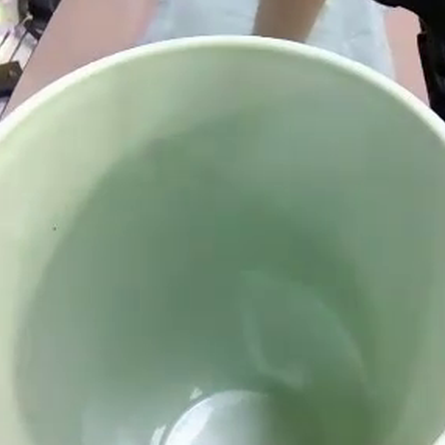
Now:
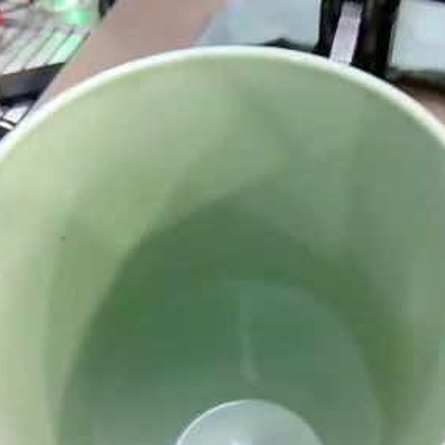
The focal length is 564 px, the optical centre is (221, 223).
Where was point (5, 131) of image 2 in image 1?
out of view
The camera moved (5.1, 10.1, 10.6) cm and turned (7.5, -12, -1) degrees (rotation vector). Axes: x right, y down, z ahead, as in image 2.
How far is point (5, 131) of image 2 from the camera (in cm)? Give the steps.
Match in image 1: out of view, so can't triangulate
Estimated depth ≈ 66.1 cm
